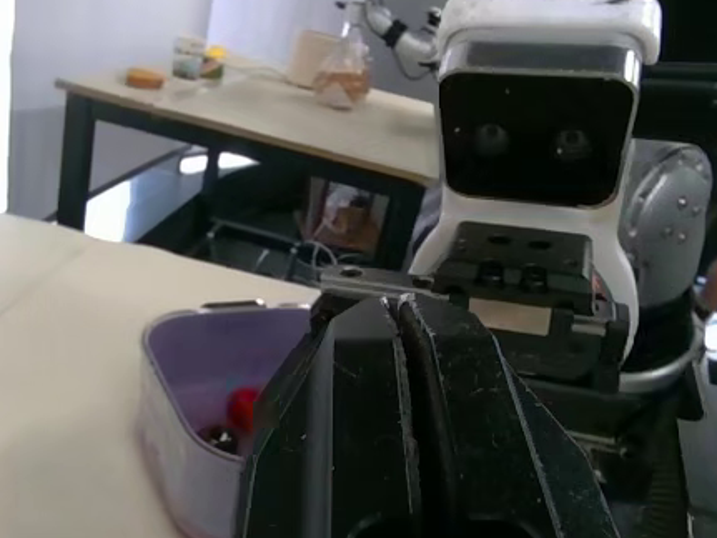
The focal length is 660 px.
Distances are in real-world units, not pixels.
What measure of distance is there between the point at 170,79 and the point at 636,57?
4.696ft

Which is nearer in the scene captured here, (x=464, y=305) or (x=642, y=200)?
(x=464, y=305)

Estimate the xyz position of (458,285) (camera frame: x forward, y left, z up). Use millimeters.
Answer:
(146, -22, -4)

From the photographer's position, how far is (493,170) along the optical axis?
149mm

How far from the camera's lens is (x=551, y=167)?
145mm

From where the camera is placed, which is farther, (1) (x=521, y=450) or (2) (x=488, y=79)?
(2) (x=488, y=79)

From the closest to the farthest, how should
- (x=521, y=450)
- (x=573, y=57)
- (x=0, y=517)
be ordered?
1. (x=521, y=450)
2. (x=573, y=57)
3. (x=0, y=517)

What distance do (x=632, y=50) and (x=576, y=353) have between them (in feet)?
0.21

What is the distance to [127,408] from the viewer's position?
0.41 meters

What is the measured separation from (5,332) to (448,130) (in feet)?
1.40

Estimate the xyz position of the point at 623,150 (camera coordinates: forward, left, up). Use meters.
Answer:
(0.136, -0.054, 0.024)

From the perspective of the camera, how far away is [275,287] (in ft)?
2.16

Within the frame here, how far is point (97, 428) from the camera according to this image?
39.1cm

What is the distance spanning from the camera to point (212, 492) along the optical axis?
303 mm

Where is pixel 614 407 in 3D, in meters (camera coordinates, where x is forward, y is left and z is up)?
(0.152, -0.059, -0.032)

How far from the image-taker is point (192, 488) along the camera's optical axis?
306mm

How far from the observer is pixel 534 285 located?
0.14m

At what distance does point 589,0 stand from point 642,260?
5.32 inches

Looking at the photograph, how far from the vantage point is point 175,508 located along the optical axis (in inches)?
12.75

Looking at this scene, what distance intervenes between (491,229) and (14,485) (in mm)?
307

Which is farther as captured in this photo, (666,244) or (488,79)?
(666,244)

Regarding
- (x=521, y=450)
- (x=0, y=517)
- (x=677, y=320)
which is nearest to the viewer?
(x=521, y=450)

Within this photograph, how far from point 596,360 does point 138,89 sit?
4.148 ft
